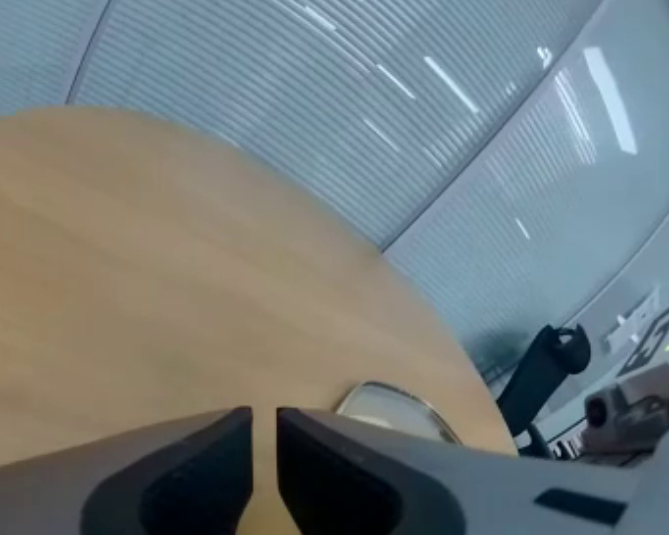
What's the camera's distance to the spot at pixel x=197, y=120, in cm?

About 64.6 centimeters.

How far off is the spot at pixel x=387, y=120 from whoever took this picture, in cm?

It's 74.0 centimeters away.

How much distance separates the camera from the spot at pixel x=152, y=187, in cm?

26.8 centimeters or so.

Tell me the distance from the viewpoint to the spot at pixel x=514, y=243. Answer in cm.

The camera is 102.4 centimeters from the spot at pixel x=514, y=243.

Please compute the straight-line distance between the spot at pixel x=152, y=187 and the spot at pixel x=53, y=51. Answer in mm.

About 732 millimeters, straight-line.

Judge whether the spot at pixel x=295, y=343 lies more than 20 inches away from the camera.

nope

